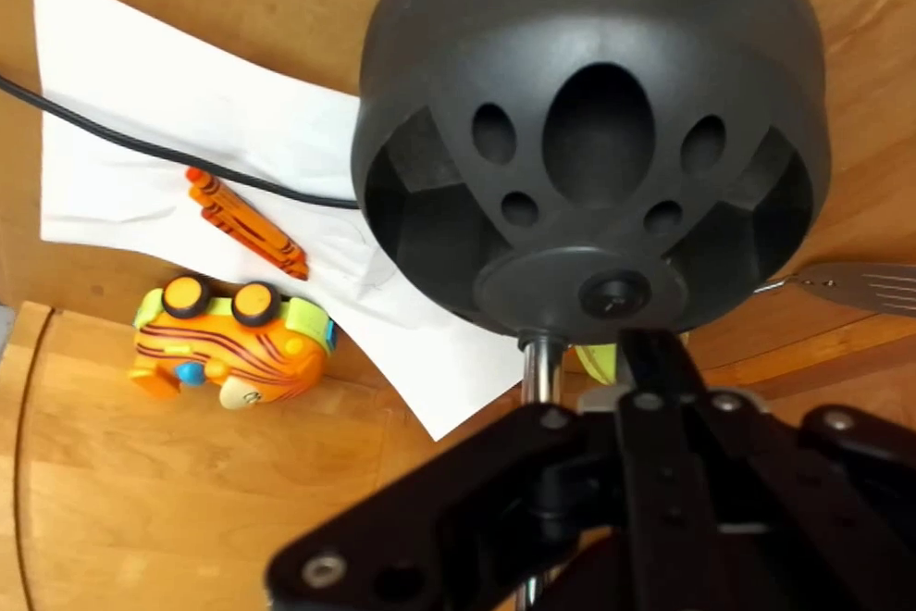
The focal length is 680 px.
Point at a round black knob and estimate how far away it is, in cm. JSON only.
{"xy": [615, 294], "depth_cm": 20.6}
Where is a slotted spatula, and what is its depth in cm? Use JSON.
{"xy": [897, 293], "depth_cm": 35.0}
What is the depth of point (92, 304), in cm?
48.9
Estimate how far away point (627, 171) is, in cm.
18.7
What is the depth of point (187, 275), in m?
0.43
